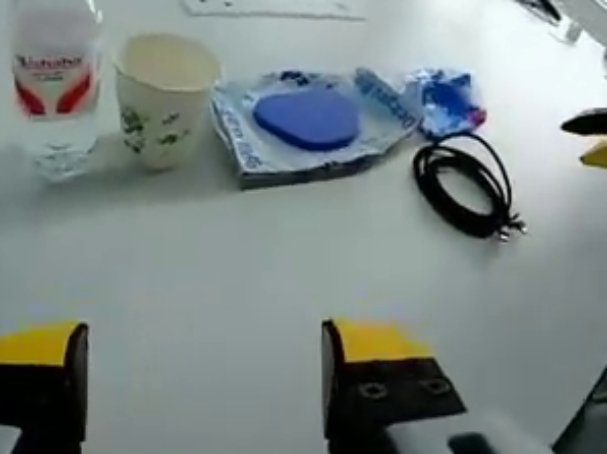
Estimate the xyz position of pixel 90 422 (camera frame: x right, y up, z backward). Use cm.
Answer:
(-9.9, -10.6, -18.5)

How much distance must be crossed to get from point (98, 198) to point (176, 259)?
2.69 inches

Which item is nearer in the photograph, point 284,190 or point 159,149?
point 159,149

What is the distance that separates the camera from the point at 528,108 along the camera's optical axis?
0.601 meters

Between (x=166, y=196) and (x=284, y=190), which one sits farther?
(x=284, y=190)

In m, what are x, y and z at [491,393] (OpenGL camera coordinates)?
(0.141, -0.126, -0.277)

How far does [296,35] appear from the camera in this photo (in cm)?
48.9

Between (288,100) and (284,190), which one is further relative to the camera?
(288,100)

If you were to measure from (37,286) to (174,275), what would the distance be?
83 millimetres

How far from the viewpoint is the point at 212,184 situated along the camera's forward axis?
305 mm

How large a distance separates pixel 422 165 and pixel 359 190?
0.087 m

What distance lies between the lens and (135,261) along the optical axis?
0.812 feet

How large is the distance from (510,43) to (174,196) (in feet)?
2.725

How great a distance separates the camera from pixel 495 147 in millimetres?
482

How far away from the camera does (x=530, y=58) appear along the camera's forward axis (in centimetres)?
79.2

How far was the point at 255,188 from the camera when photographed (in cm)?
31.7

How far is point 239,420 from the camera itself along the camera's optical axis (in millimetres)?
216
